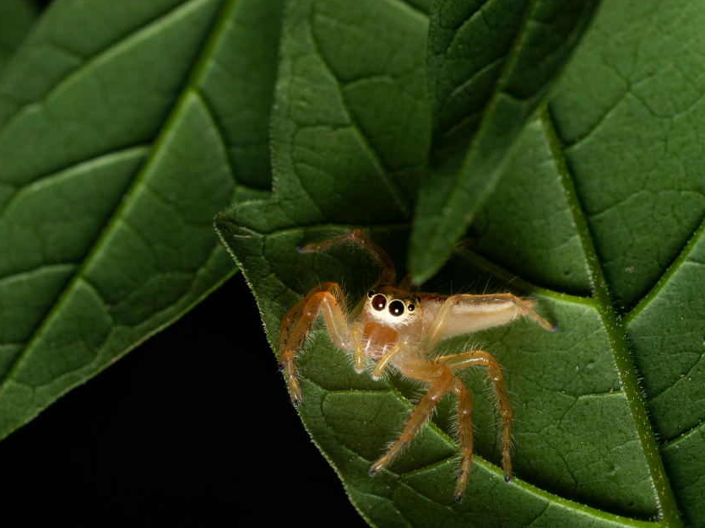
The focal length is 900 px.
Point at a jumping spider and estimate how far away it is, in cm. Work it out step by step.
Pixel: (408, 342)
Edges: (300, 251), (509, 403)
Apparent size = sqrt((509 - 300)**2 + (403 - 251)**2) = 258 px
Physical size ~ 1.4 cm
Depth = focal length * physical size / apparent size = 900 * 1.4 / 258 = 4.9 cm
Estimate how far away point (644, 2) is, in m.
0.042
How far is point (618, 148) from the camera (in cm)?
4.4
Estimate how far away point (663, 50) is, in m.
0.043
